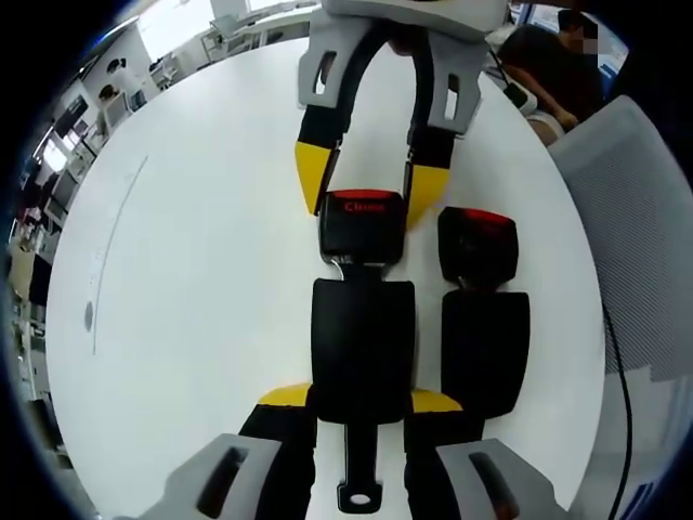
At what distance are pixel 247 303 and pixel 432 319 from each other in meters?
0.120

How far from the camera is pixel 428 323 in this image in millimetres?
134

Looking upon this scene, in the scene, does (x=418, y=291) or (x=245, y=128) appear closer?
(x=418, y=291)

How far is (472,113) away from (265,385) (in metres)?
0.202

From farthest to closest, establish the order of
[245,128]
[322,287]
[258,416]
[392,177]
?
[245,128]
[392,177]
[322,287]
[258,416]

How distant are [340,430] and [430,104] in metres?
0.195

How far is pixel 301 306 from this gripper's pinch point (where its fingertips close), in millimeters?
60

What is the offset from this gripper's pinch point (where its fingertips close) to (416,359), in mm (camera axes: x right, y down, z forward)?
(32, -9, 13)

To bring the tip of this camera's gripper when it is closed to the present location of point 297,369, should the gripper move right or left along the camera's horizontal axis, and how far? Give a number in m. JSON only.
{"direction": "left", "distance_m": 0.040}

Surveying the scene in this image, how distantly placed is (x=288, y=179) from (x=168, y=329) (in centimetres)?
15.7

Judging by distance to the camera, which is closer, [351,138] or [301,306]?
[301,306]

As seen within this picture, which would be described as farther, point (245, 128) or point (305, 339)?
point (245, 128)

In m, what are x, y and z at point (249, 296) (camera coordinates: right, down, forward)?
(-0.071, 0.013, 0.140)

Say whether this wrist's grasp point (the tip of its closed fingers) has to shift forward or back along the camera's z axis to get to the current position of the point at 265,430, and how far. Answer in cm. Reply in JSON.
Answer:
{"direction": "back", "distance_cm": 5.2}

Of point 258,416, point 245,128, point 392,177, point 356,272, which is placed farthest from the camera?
point 245,128

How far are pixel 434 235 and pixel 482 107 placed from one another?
220mm

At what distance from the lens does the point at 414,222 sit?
0.468ft

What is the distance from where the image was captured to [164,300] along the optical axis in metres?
0.140

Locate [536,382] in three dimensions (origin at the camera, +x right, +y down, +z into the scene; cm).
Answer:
(13.5, 7.9, 11.9)

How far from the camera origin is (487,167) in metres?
0.168

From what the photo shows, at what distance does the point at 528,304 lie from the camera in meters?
0.106

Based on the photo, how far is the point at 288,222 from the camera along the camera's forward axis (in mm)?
154

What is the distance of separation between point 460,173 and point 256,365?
21.2cm

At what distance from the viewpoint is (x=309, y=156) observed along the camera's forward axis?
0.380 ft

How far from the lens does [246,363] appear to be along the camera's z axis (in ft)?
0.423

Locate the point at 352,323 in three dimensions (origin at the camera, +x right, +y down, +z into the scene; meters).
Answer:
(-0.002, 0.020, 0.100)

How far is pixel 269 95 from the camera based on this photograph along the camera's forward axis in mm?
206
